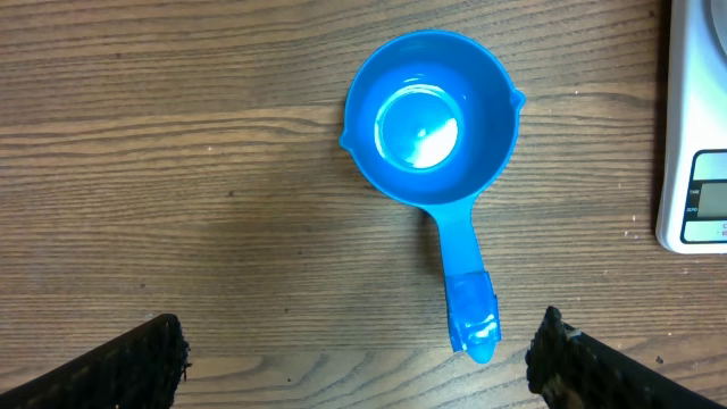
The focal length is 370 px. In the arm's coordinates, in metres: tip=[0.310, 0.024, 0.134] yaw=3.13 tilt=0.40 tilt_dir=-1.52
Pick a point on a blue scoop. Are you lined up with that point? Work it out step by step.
Blue scoop: at (435, 101)
Spot straight below the gripper: (369, 244)
Gap right in the image ~ 0.040 m
Gap up in the image ~ 0.088 m
Image right, in the arm's axes = (cos(yaw), sin(yaw)) = (cos(3.13), sin(3.13)) = (-1.000, 0.012)
Image up, in the arm's axes = (-sin(yaw), cos(yaw)) = (-0.012, -1.000)
Move = gap right * image right + gap up * image up = 0.040 * (-1.000, 0.012) + 0.088 * (-0.012, -1.000) = (-0.041, -0.088) m
Goal = tip + move = (0.310, 0.024) + (-0.041, -0.088) = (0.269, -0.064) m
Distance to move = sqrt((-0.041)**2 + (-0.088)**2) = 0.097 m
Lined up (within 0.02 m)? 0.097 >= 0.02, so no
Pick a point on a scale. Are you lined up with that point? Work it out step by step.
Scale: at (693, 209)
Spot straight below the gripper: (369, 244)
Gap right in the image ~ 0.190 m
Gap up in the image ~ 0.025 m
Image right, in the arm's axes = (cos(yaw), sin(yaw)) = (cos(3.13), sin(3.13)) = (-1.000, 0.012)
Image up, in the arm's axes = (-sin(yaw), cos(yaw)) = (-0.012, -1.000)
Move = gap right * image right + gap up * image up = 0.190 * (-1.000, 0.012) + 0.025 * (-0.012, -1.000) = (-0.190, -0.023) m
Goal = tip + move = (0.310, 0.024) + (-0.190, -0.023) = (0.120, 0.001) m
Distance to move = sqrt((-0.190)**2 + (-0.023)**2) = 0.191 m
Lined up (within 0.02 m)? 0.191 >= 0.02, so no
